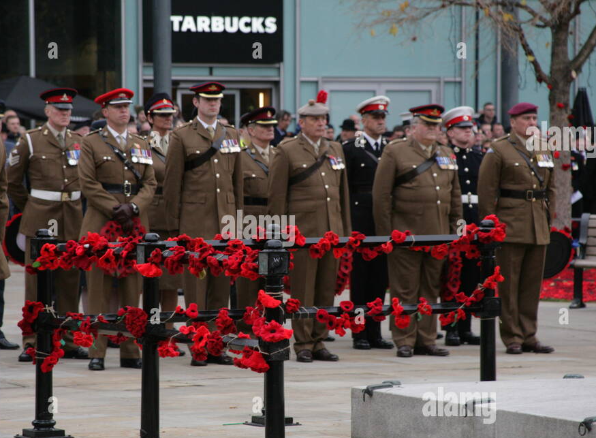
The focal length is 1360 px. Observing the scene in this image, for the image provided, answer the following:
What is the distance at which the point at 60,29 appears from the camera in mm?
27031

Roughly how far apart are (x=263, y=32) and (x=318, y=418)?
789 inches

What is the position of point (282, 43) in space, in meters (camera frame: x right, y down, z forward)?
(-0.32, -3.61, 28.02)

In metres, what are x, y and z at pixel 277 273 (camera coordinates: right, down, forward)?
(-0.10, 0.27, 6.66)

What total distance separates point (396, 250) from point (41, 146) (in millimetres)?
3205

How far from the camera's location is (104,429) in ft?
26.2

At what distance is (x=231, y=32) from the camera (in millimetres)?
27584

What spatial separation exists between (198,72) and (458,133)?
1476 cm

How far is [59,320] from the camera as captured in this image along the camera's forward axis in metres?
7.94

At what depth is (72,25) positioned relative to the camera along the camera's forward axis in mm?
27072

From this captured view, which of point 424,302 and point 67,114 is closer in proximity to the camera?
point 424,302

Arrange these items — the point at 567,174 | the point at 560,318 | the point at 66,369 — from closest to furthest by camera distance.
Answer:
the point at 66,369, the point at 560,318, the point at 567,174

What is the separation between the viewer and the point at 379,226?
1212 cm

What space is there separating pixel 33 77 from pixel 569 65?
434 inches

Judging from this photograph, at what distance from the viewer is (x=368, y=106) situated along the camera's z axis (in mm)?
12703

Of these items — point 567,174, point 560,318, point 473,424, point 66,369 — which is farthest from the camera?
point 567,174

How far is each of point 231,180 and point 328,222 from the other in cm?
92

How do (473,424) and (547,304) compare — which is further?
(547,304)

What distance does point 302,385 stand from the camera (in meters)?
9.98

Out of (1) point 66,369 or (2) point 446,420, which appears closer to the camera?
(2) point 446,420

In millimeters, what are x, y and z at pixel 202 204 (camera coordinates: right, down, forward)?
(-816, -128, 11615)

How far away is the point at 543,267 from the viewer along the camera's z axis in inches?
482

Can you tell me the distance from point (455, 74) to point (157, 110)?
17.3 m
